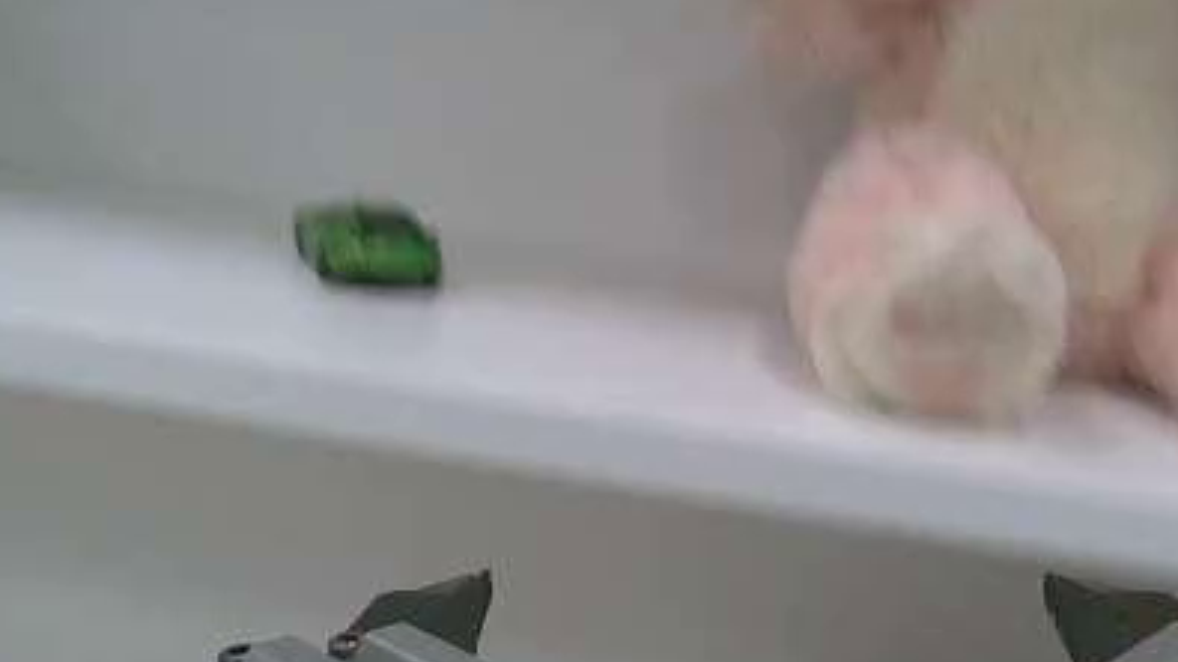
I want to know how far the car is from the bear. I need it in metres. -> 0.237 m.
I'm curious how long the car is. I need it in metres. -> 0.049 m.
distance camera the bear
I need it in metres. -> 0.369 m.
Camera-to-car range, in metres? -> 0.378 m.
